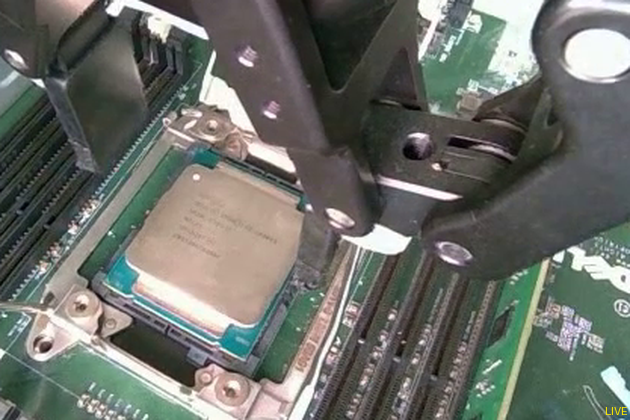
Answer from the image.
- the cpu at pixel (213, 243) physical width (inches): 1.7
